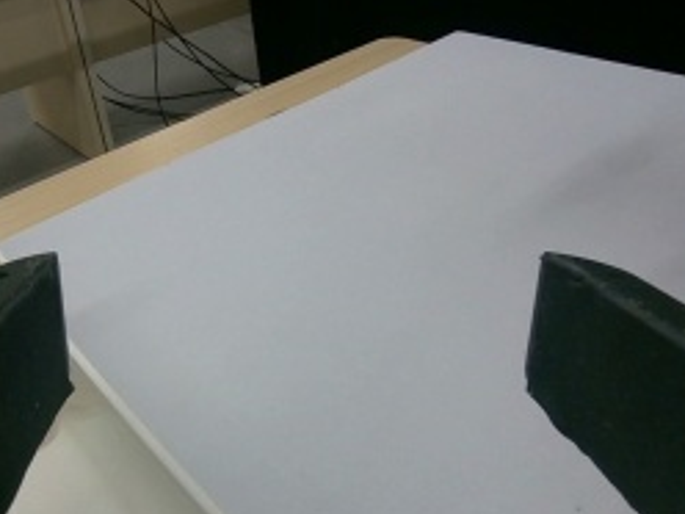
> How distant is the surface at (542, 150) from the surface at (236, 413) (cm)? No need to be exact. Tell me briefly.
About 32 cm apart.
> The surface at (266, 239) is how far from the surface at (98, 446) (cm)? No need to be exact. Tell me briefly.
Looks like 18 cm.
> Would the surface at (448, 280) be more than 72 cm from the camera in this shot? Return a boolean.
false
